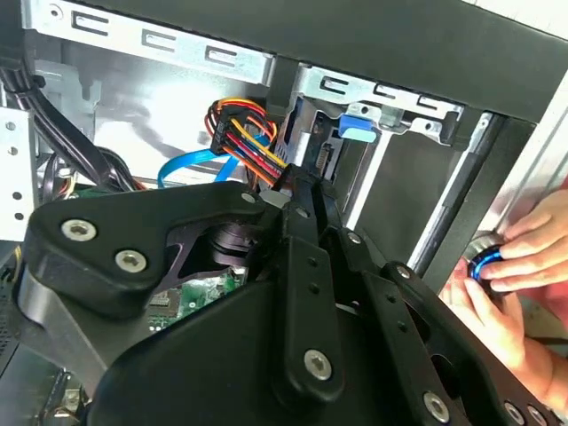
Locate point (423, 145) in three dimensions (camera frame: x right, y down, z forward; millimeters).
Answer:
(94, -43, 233)

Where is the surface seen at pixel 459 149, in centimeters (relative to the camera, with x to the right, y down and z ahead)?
(8.6, -3.0, 17.0)

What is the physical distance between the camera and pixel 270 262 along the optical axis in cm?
9.8

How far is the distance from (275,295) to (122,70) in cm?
26.4

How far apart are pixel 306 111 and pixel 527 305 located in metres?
0.736

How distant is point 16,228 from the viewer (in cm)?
15.4

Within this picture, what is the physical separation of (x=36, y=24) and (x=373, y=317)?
0.458ft

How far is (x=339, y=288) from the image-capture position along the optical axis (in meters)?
0.109

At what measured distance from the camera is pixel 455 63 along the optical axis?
0.146 meters

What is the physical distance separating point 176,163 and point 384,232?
0.161 meters

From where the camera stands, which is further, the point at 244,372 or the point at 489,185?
the point at 489,185

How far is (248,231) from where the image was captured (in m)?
0.110

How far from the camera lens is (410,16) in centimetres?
13.3

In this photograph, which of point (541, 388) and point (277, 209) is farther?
point (541, 388)

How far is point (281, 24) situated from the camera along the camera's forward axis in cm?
12.7

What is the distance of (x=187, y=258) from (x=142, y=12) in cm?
8.4

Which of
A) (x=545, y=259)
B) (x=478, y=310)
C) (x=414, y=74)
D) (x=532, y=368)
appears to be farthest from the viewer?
(x=532, y=368)

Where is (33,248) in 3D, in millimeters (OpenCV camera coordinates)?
(-46, 7, 65)

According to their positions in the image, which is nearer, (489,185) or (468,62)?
(468,62)

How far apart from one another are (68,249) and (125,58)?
255 millimetres

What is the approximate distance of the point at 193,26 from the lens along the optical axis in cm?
12.2

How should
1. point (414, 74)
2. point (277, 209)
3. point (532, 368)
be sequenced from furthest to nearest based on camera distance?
point (532, 368), point (414, 74), point (277, 209)

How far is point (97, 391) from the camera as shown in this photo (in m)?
0.053
